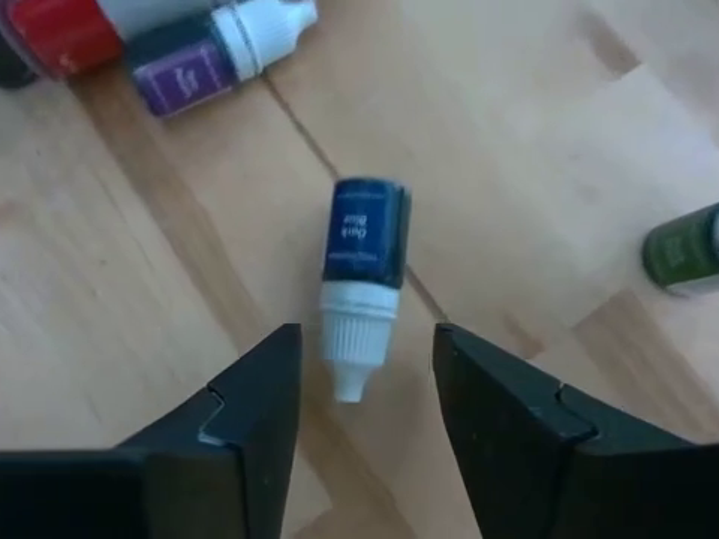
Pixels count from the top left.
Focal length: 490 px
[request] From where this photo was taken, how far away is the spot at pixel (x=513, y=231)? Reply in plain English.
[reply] 0.125 m from the camera.
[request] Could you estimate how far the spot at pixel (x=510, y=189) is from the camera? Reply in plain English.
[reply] Close to 0.127 m.
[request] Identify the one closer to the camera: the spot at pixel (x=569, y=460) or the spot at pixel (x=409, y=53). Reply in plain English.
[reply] The spot at pixel (x=569, y=460) is the nearer one.
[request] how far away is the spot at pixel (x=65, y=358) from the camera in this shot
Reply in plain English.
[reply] About 0.114 m from the camera.
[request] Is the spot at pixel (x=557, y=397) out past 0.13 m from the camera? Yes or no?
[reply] no
